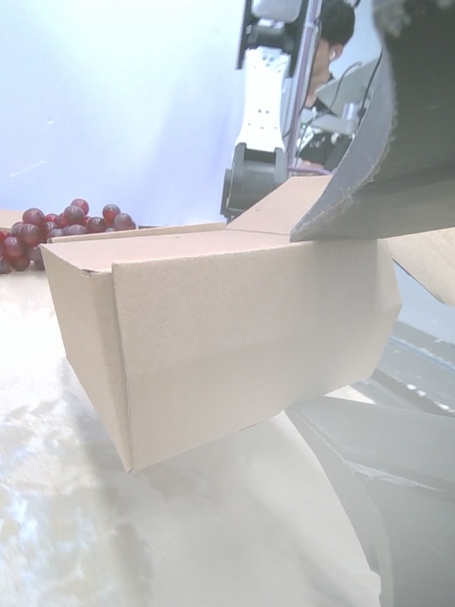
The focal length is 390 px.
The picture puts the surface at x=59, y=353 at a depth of 0.260 m.
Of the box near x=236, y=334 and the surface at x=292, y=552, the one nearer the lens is the box near x=236, y=334.
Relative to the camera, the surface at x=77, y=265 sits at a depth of 0.100 m.
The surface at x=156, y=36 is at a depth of 0.649 m.
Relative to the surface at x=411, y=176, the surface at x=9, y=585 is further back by 0.056 m.
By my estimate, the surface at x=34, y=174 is 0.627 m from the camera.
